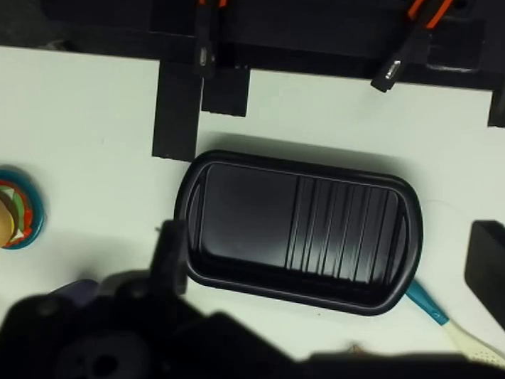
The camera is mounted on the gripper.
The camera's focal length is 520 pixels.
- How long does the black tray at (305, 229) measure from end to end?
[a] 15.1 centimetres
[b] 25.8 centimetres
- b
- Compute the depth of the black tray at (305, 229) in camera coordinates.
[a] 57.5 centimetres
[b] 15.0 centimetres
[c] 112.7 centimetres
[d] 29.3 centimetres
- a
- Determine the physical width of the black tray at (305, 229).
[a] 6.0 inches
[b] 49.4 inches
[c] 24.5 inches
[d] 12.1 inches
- a
